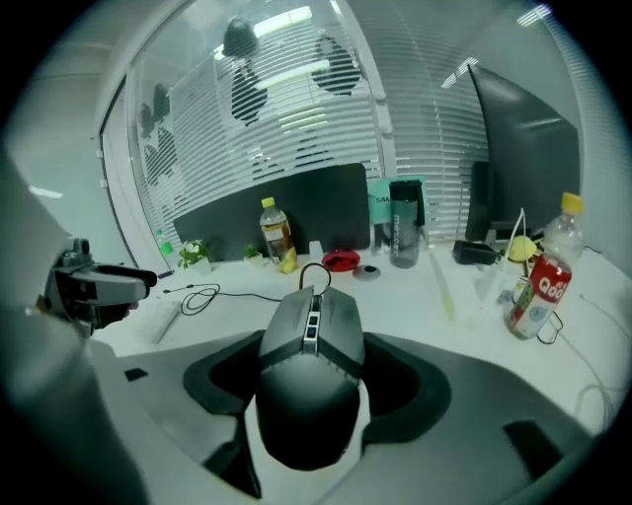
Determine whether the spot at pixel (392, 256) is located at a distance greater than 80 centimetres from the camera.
Nope

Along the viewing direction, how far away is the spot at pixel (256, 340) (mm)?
That's 81 millimetres.

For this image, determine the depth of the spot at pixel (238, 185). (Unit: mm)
Depth: 459 millimetres.

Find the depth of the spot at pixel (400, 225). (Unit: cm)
Its depth is about 28.7 centimetres.

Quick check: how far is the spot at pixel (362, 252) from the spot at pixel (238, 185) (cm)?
Best guess: 47.3 centimetres.

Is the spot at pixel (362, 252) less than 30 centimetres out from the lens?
Nope

